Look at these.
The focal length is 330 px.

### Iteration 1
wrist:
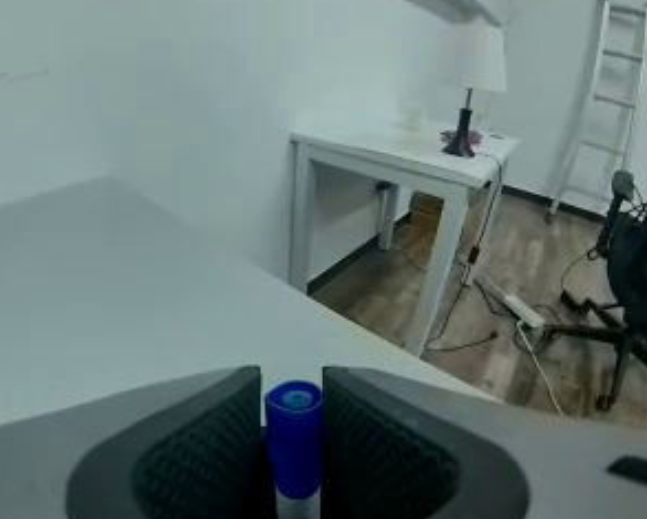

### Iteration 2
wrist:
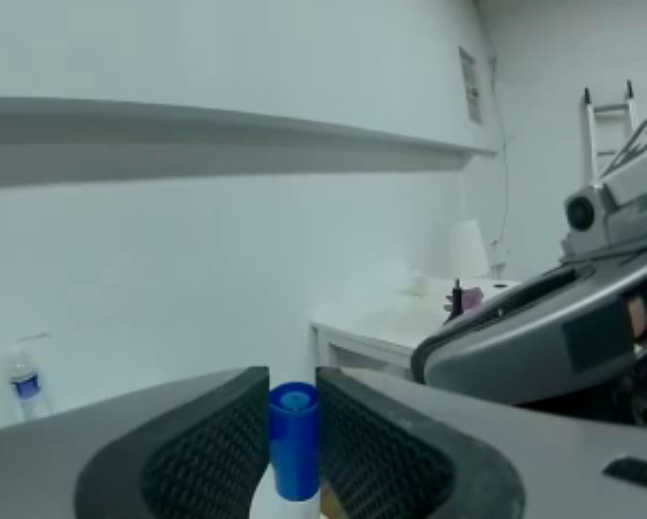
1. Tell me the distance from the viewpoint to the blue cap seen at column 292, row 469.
Depth: 0.11 m.
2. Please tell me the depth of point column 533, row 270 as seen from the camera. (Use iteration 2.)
2.53 m.
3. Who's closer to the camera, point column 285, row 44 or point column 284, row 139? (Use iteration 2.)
Point column 285, row 44, by the look of it.
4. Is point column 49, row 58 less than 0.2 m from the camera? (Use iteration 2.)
no
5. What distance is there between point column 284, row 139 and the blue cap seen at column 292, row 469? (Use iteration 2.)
About 0.91 m.
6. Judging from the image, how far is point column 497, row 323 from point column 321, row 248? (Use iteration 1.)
Looks like 0.77 m.
